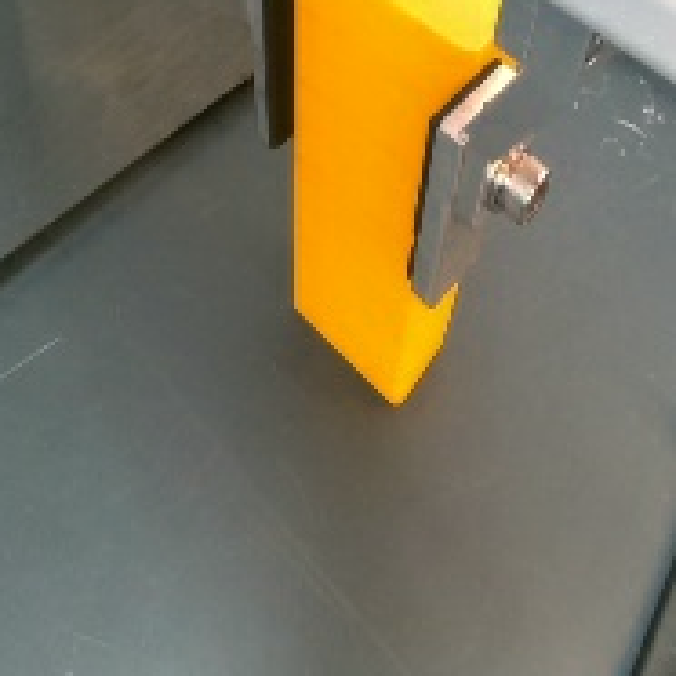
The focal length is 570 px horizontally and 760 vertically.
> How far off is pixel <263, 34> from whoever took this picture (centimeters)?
Pixel <263, 34> sits about 13.3 cm away.
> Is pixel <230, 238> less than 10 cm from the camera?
no
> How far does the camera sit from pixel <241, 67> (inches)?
Around 9.5 in.
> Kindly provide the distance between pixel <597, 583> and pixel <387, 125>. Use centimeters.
About 11.7 cm apart.
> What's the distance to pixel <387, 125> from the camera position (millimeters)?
Estimated at 130 mm.
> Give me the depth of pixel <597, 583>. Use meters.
About 0.169 m from the camera.
